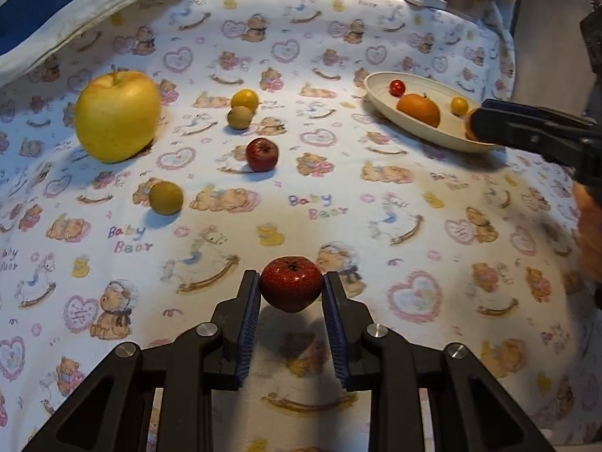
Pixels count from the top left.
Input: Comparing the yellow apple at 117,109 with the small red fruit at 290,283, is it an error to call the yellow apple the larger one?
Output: no
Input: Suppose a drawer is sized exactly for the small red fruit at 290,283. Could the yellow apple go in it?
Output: no
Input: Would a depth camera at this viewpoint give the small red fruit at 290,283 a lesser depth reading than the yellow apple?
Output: yes
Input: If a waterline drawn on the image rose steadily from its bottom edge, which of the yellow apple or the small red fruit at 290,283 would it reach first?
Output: the small red fruit
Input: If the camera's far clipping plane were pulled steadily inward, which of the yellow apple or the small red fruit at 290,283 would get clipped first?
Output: the yellow apple
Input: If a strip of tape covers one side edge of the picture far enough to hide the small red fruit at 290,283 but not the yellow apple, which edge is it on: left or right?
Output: right
